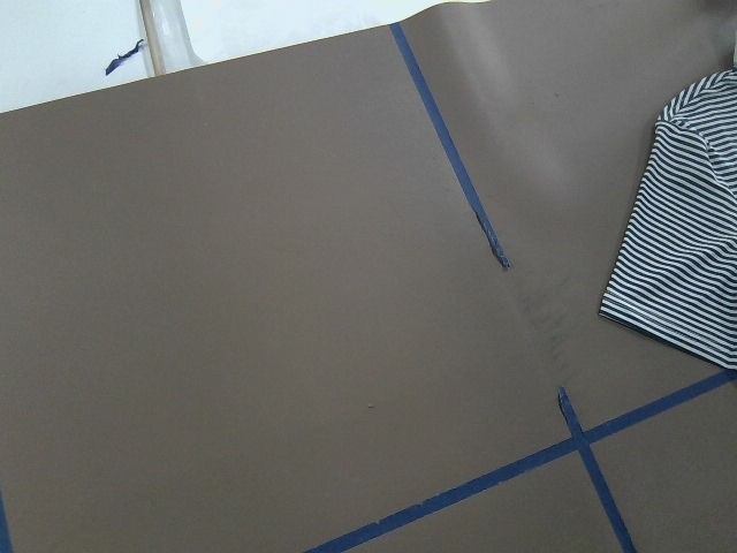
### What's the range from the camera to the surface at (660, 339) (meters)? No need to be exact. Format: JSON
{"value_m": 0.44}

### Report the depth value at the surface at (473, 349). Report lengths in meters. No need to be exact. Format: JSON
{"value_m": 0.42}

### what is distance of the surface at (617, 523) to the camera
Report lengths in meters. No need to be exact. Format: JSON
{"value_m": 0.40}

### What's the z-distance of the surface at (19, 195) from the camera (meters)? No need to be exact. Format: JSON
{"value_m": 0.41}

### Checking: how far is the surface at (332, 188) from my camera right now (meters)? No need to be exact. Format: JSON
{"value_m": 0.45}

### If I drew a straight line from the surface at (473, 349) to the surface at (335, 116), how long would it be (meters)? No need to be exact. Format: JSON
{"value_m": 0.23}

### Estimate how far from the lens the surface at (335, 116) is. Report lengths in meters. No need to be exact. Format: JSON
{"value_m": 0.47}

